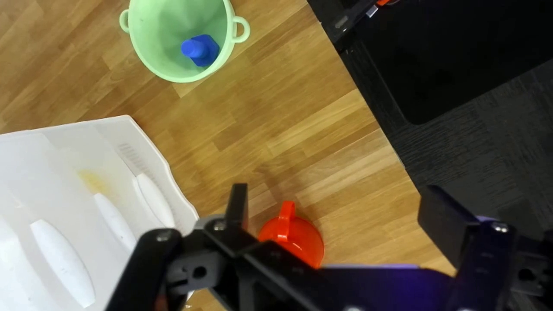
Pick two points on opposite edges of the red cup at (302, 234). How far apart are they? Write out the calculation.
Physical span: about 9.4 cm
Edges: (272, 218), (324, 245)
Span in pixels = sqrt((324 - 272)^2 + (245 - 218)^2) = 59 px
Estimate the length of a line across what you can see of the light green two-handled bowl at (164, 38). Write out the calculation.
Physical span: about 16.3 cm
Edges: (131, 41), (243, 41)
Span in pixels = 243 - 131 = 112 px
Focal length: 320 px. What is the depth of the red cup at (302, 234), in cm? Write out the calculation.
Depth = focal length * physical span / span in pixels = 320 * 9.4 / 59 = 51.0 cm
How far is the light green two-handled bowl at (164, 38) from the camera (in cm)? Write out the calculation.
Depth = focal length * physical span / span in pixels = 320 * 16.3 / 112 = 46.6 cm
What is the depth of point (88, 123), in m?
0.400
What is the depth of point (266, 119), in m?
0.509
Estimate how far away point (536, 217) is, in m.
1.189
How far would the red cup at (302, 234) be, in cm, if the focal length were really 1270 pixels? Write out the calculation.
Depth = focal length * physical span / span in pixels = 1270 * 9.4 / 59 = 202.3 cm
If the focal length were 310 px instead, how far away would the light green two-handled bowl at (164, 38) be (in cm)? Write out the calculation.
Depth = focal length * physical span / span in pixels = 310 * 16.3 / 112 = 45.1 cm
